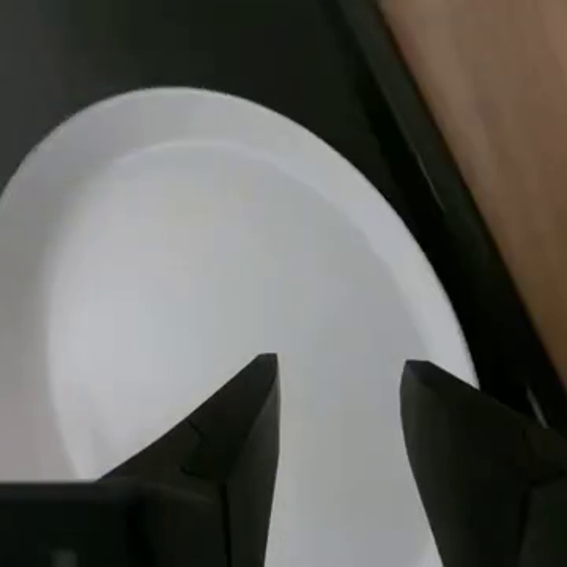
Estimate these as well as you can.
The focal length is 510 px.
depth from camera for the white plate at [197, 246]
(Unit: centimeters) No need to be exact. Around 27 centimeters.
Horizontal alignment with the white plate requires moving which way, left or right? Left.
